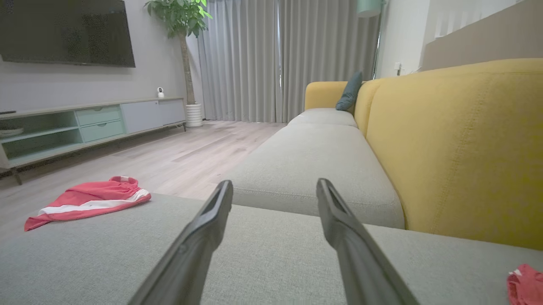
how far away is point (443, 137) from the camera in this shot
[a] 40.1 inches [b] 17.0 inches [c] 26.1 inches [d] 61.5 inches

b

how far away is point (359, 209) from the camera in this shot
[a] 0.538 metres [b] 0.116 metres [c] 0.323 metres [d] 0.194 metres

a

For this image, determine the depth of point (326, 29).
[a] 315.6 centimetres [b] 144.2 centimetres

a

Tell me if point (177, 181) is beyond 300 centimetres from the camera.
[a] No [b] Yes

a

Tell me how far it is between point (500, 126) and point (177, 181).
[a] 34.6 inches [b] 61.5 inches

b

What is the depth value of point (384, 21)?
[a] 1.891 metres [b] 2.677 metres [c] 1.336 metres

b

